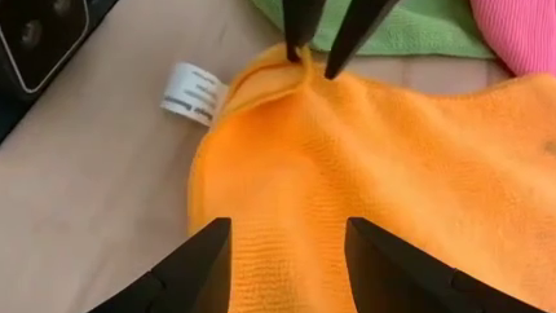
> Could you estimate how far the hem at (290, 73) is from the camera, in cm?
Approximately 17.4cm
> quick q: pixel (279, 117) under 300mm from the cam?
Yes
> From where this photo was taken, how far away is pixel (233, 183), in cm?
Approximately 15.4cm
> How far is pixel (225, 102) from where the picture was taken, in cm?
Approximately 17.0cm
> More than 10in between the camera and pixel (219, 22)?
No
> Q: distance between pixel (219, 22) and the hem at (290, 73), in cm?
Approximately 5.7cm
